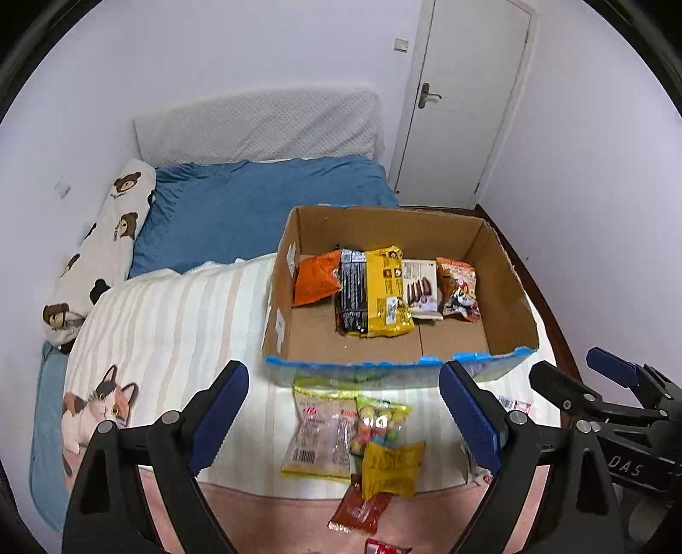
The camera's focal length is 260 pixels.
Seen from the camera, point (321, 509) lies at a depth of 25.3 cm.
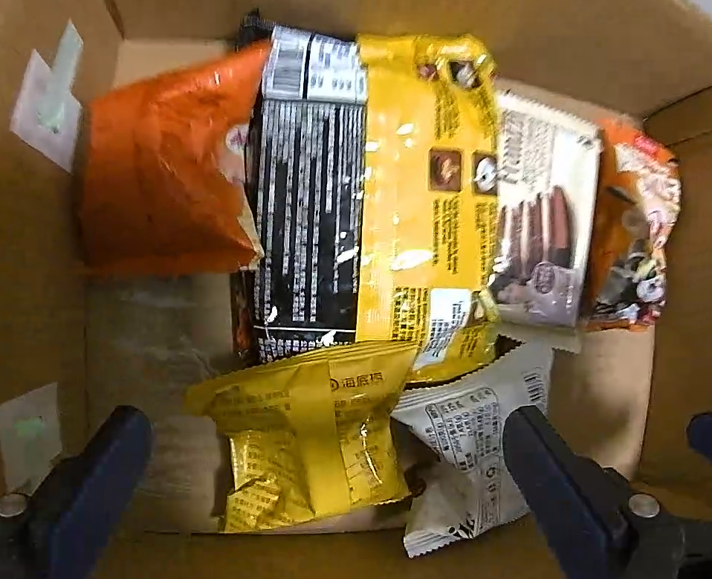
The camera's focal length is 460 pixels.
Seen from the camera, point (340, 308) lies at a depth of 18.0 cm.
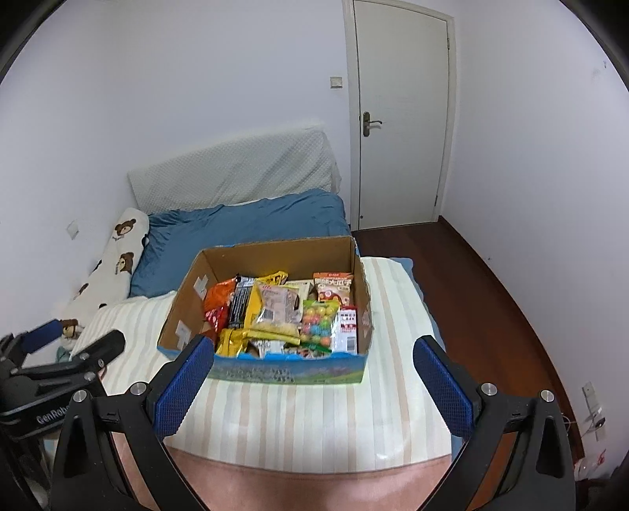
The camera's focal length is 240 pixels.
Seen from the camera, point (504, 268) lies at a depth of 130.7 cm.
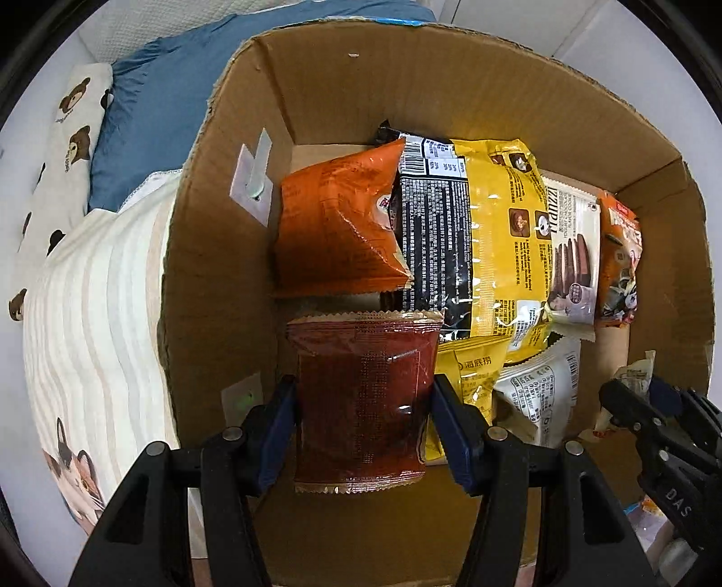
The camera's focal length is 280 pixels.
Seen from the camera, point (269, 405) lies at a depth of 9.1 cm.
